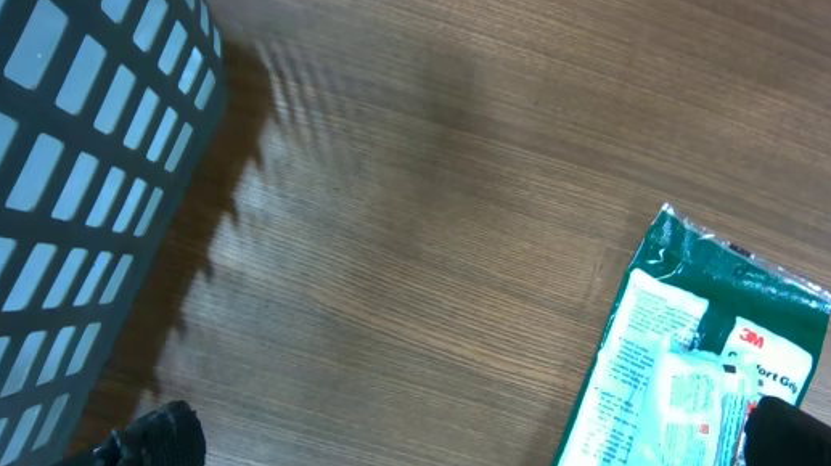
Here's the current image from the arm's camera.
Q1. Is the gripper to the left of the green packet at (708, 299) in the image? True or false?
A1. True.

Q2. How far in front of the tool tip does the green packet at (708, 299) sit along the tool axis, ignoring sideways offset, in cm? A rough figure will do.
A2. 21

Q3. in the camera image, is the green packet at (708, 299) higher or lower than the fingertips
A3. Higher.

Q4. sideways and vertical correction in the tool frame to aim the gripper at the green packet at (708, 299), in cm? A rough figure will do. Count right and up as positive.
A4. 15, -10

